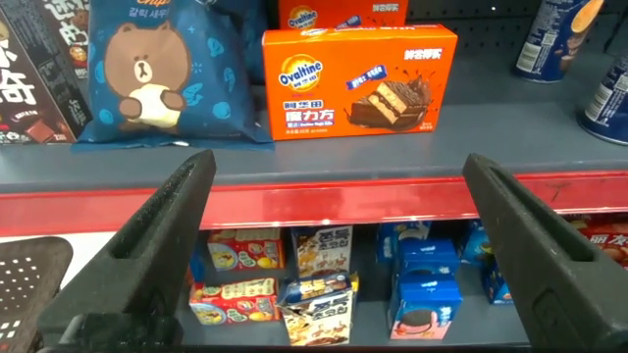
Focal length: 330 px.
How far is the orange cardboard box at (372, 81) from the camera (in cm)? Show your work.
True span: about 17.2 cm
Edges: (266, 85), (447, 79)
Apparent span = sqrt((447 - 266)^2 + (85 - 79)^2) = 181 px
Depth = focal length * true span / apparent span = 330 * 17.2 / 181 = 31.4 cm
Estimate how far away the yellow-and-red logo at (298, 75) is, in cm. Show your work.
True span: about 3.4 cm
Edges: (292, 89), (308, 54)
Apparent span = sqrt((308 - 292)^2 + (89 - 54)^2) = 38 px
Depth = focal length * true span / apparent span = 330 * 3.4 / 38 = 29.5 cm
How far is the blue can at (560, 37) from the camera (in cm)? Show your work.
True span: about 6.5 cm
Edges: (533, 23), (579, 47)
Apparent span = sqrt((579 - 533)^2 + (47 - 23)^2) = 52 px
Depth = focal length * true span / apparent span = 330 * 6.5 / 52 = 41.2 cm
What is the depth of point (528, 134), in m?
0.348
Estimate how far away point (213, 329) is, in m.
0.598
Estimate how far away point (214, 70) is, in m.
0.287
